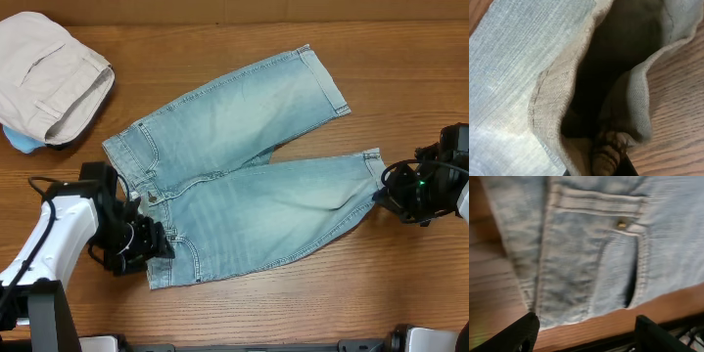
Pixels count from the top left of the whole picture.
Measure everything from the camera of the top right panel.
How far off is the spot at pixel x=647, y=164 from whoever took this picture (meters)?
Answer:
0.196 meters
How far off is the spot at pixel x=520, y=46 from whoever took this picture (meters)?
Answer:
0.204 meters
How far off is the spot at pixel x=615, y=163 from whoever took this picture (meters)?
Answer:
0.073 meters
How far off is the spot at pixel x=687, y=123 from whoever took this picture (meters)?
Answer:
0.158 meters
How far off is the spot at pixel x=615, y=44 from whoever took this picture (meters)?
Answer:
0.152 meters
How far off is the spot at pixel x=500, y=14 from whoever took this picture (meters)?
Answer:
0.198 meters
